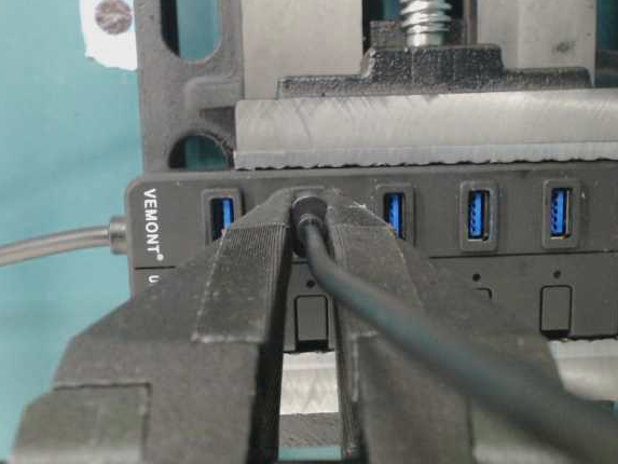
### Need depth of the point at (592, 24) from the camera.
The point at (592, 24) sits about 193 mm away.

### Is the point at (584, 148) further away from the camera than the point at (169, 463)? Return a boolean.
True

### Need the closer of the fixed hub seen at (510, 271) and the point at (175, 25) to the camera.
The fixed hub seen at (510, 271) sits closer.

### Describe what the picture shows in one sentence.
A black gripper holds the end of a dark cable at a black VEMONT USB hub with blue ports, which sits against a metal clamp over a teal surface.

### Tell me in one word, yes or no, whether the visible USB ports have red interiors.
No

